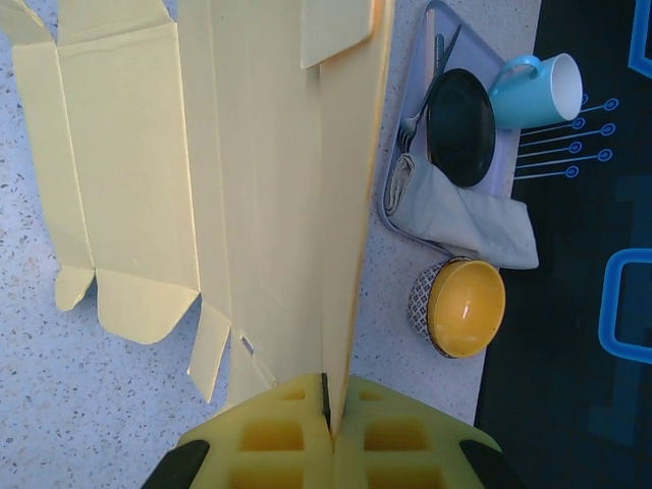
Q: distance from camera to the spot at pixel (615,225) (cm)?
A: 50.4 centimeters
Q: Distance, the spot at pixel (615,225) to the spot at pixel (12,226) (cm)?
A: 63.1 centimeters
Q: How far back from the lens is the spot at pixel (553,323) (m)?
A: 0.536 meters
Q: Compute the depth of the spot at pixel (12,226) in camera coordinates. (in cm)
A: 27.3 centimeters
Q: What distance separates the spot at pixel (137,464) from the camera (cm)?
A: 32.2 centimeters
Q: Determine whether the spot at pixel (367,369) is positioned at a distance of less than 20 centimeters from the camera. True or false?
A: false
